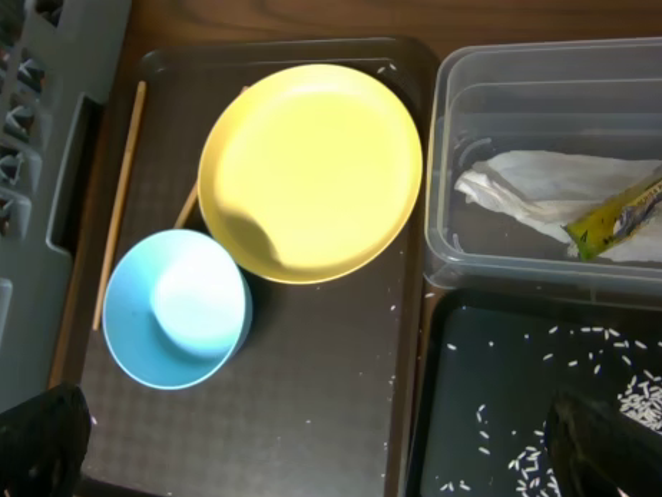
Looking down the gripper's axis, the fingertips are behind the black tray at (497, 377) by 19 cm.
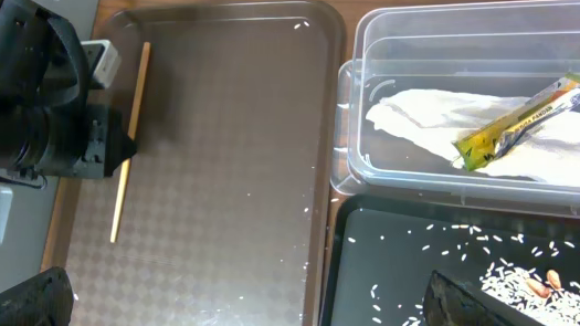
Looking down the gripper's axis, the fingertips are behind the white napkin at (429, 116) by 24 cm.
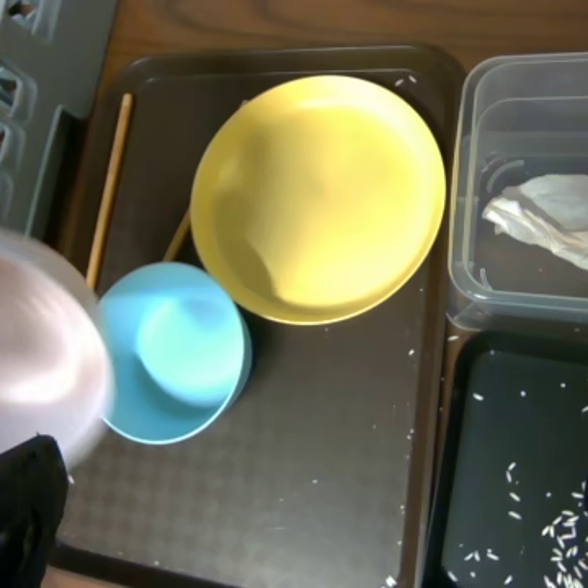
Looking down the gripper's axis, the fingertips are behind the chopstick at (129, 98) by 40 cm.
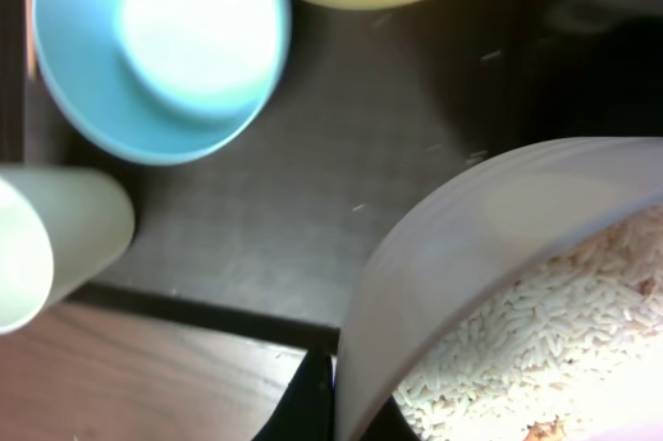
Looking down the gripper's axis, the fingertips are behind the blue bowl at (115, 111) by 15 cm.
